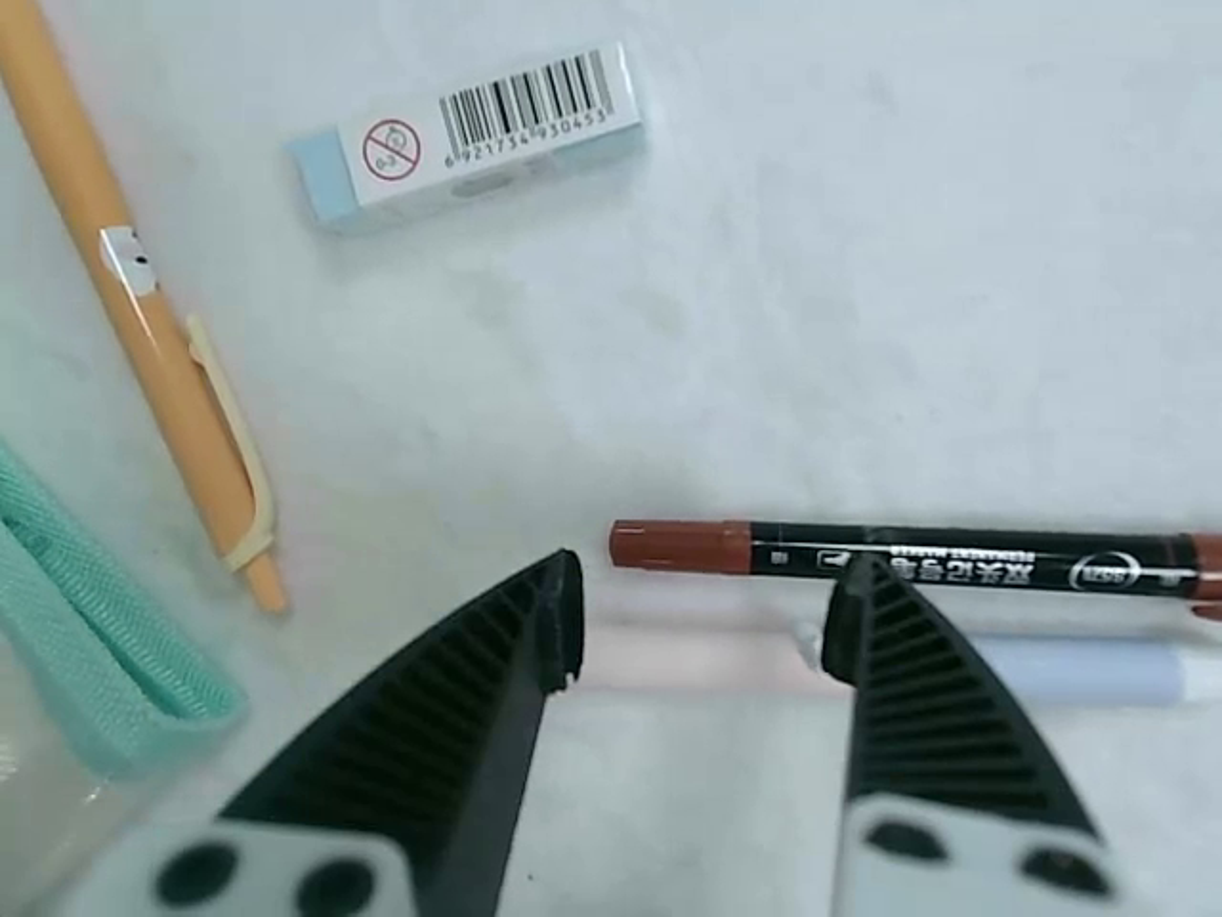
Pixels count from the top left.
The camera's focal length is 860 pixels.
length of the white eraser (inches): 2.3
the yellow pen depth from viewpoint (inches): 6.3
